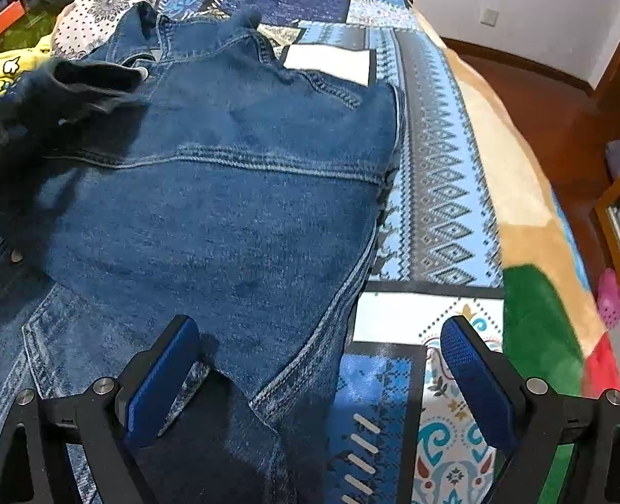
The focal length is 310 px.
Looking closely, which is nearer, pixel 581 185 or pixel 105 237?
pixel 105 237

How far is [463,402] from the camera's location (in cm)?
12.8

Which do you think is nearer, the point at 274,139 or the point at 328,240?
the point at 328,240

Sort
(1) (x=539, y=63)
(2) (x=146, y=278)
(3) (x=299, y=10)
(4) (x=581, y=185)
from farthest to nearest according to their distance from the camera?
(1) (x=539, y=63)
(4) (x=581, y=185)
(3) (x=299, y=10)
(2) (x=146, y=278)

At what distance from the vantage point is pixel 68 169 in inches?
7.32

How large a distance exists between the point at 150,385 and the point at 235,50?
284mm

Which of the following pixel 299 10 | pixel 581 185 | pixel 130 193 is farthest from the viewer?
pixel 581 185

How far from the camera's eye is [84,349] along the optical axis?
4.70 inches

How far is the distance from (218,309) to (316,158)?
0.313 ft

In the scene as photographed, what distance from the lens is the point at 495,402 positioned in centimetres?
6.8

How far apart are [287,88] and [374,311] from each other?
197 millimetres

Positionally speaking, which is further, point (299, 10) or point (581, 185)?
point (581, 185)

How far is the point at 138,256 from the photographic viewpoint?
14.5 cm

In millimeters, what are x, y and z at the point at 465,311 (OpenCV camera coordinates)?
(81, 32, 149)

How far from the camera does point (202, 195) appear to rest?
6.21 inches

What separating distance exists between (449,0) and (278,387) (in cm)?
167.3

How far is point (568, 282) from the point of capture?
171 mm

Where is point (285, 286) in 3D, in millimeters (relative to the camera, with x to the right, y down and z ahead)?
(-11, 16, 143)

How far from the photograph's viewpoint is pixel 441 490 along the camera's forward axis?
0.106 metres

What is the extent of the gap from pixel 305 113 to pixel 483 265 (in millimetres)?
164

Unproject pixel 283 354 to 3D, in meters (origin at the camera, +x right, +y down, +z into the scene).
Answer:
(-0.011, 0.044, 0.129)

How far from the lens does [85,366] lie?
0.113 m

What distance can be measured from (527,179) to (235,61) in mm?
275
